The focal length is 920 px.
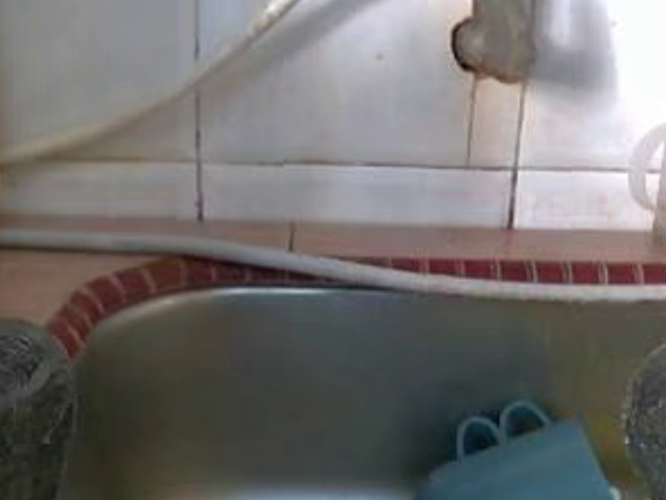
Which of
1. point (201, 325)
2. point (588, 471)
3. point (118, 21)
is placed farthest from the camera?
point (118, 21)

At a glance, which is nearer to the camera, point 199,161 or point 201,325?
point 201,325

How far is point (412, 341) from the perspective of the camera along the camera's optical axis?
0.489 meters

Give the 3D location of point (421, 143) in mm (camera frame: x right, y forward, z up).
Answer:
(52, 550, 63)

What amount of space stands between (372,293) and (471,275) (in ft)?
0.181

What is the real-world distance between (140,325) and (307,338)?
9.1cm

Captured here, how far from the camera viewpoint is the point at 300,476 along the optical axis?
507 millimetres

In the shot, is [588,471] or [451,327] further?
[451,327]

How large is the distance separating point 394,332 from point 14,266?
203mm

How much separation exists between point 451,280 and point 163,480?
184 millimetres

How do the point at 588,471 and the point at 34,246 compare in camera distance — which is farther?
the point at 34,246

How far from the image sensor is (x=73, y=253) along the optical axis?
1.596 feet

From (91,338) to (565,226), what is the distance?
300mm

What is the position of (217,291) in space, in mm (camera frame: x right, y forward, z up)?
(-62, 476, -22)

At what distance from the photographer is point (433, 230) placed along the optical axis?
55.3 centimetres

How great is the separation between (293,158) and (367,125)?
0.159ft

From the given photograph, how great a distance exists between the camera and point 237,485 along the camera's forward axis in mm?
496

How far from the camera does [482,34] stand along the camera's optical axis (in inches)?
18.39

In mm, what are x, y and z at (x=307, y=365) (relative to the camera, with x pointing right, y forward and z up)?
(-15, 491, -63)

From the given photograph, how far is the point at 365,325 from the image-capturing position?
48.6 centimetres

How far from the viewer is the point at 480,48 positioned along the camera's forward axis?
0.470 m

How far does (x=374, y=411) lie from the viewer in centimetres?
50.0

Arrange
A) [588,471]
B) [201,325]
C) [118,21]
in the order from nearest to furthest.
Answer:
[588,471] < [201,325] < [118,21]
